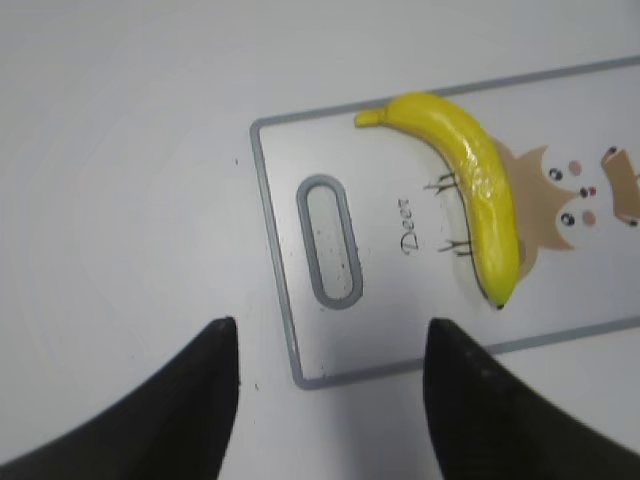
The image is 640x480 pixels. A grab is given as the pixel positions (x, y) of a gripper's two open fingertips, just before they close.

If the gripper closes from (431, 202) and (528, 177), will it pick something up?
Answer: Yes

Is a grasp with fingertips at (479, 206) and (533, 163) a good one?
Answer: No

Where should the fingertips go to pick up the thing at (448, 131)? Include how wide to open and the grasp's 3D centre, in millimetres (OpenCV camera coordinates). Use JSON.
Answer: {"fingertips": [[442, 196], [503, 152]], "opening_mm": 60, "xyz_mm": [118, -40, 389]}

